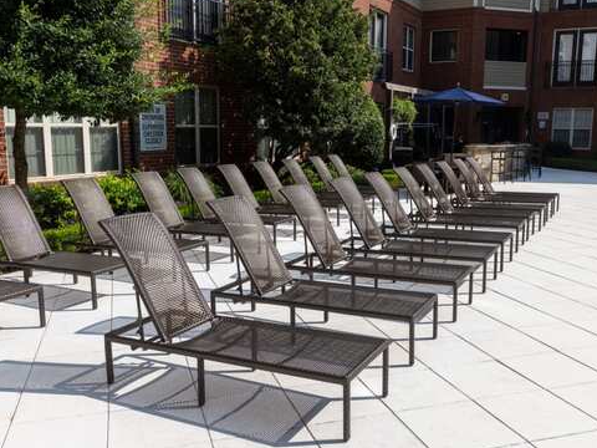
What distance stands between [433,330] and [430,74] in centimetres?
2468

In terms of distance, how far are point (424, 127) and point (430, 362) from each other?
23130mm

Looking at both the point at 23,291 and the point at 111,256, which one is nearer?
the point at 23,291

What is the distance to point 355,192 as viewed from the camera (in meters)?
7.39

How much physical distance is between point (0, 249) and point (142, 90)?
8.69 ft

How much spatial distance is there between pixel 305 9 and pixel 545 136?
2001cm

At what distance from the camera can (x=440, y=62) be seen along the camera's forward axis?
2793 centimetres

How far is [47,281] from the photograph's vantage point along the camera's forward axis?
6869mm

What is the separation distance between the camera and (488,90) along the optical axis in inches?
1104

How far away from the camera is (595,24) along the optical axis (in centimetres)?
2738

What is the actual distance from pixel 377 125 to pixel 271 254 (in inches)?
426

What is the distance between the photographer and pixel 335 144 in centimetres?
1532

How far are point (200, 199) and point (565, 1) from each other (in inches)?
997

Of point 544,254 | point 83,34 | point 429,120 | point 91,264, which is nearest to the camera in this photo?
point 91,264

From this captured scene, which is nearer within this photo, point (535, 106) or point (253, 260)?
point (253, 260)

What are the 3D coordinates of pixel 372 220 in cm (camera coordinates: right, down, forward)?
(86, -4, 729)

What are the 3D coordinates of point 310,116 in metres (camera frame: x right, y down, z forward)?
(0.23, -2.10, 12.23)

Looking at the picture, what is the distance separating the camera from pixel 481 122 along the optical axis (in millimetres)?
28807

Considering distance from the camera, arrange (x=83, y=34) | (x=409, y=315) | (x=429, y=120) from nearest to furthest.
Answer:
(x=409, y=315) < (x=83, y=34) < (x=429, y=120)

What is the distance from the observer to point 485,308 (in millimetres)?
5984

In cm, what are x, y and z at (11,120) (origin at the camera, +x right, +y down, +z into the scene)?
(-418, -151, 913)

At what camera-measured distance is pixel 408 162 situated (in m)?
20.8
